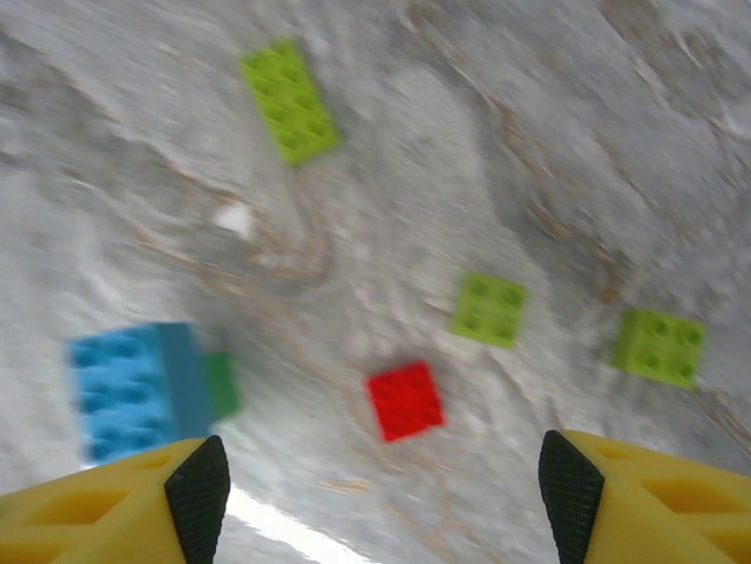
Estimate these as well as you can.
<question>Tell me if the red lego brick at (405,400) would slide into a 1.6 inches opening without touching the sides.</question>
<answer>yes</answer>
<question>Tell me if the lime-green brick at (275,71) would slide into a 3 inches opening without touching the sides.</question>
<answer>yes</answer>
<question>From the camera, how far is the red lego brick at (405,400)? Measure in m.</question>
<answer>about 0.217 metres</answer>
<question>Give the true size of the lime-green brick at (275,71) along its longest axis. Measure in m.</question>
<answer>about 0.063 metres</answer>
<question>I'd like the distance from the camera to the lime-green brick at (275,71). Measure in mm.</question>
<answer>about 239 millimetres</answer>
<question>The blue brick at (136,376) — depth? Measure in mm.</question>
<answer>about 161 millimetres</answer>
